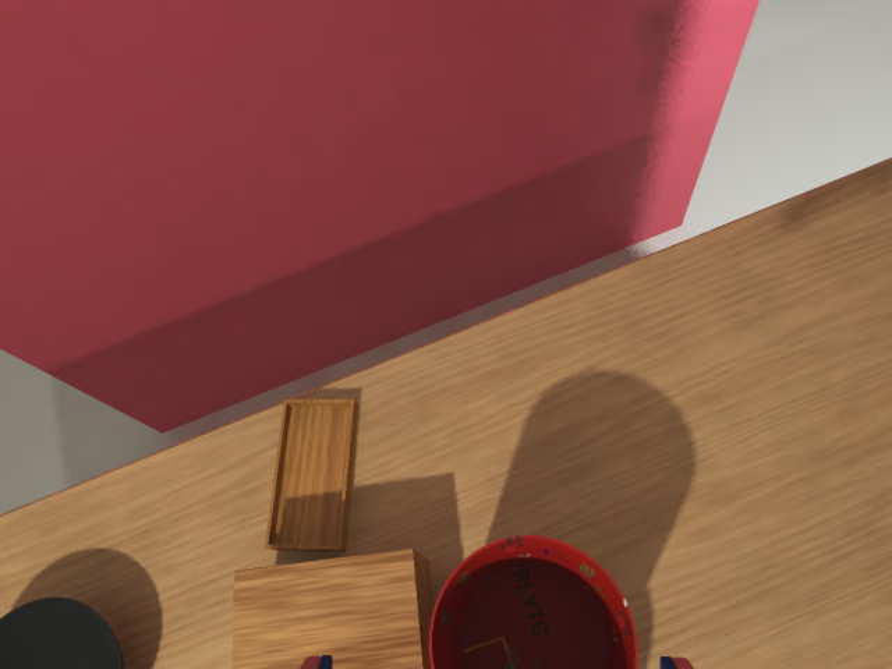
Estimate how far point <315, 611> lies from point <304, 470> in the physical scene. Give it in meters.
0.093

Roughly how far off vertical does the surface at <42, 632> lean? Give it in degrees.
33

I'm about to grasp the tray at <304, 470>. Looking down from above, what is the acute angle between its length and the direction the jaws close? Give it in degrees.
88

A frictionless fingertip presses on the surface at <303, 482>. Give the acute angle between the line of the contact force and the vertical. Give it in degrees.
0

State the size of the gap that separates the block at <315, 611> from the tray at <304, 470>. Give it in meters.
0.009

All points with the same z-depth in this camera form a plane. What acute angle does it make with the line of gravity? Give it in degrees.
65

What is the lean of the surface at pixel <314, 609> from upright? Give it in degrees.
90

